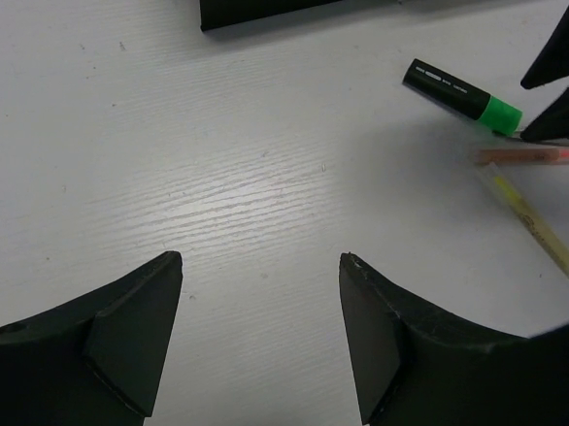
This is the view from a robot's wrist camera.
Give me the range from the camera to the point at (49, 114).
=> 28.4 cm
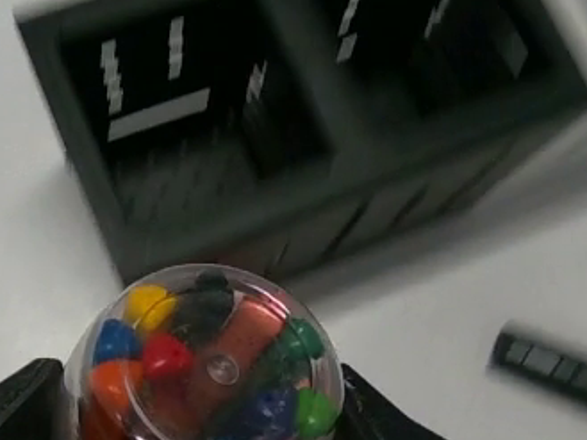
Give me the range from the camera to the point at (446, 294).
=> 37.7 cm
